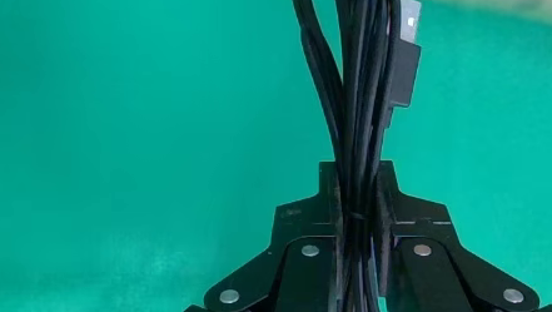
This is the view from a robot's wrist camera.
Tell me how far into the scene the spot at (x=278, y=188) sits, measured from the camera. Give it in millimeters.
308 mm
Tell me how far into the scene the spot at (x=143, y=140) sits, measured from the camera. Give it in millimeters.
297 mm
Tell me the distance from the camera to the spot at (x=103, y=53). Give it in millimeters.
297 mm
